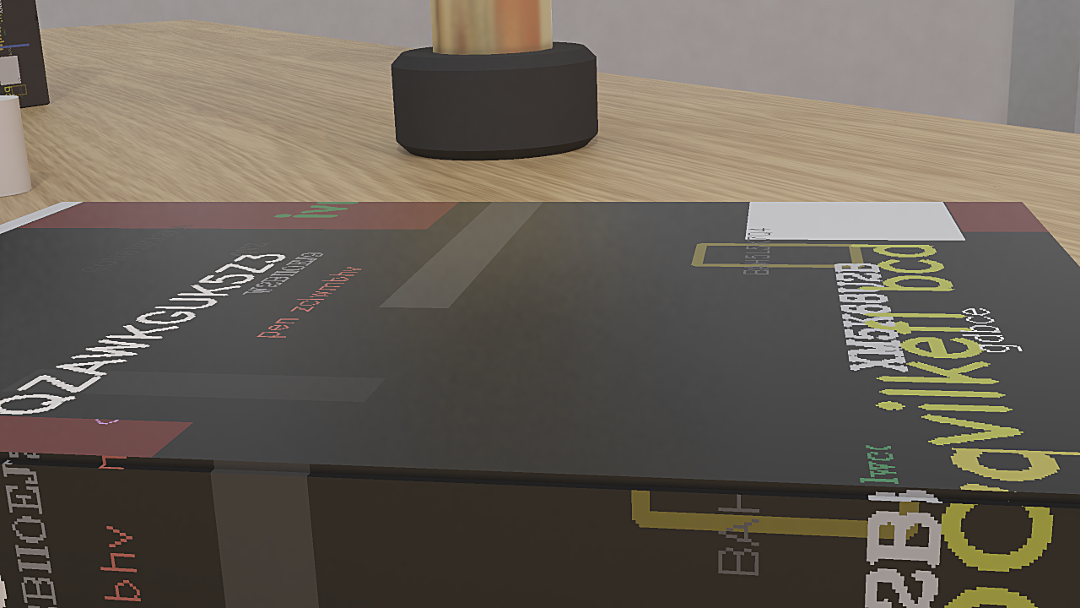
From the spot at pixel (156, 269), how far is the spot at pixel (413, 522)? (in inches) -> ~4.1 inches
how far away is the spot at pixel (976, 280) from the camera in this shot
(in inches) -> Somewhere near 7.5 inches.
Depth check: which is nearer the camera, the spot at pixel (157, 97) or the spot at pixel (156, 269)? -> The spot at pixel (156, 269) is closer.
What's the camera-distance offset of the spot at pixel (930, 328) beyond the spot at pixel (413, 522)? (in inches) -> The spot at pixel (930, 328) is 1.5 inches farther back.
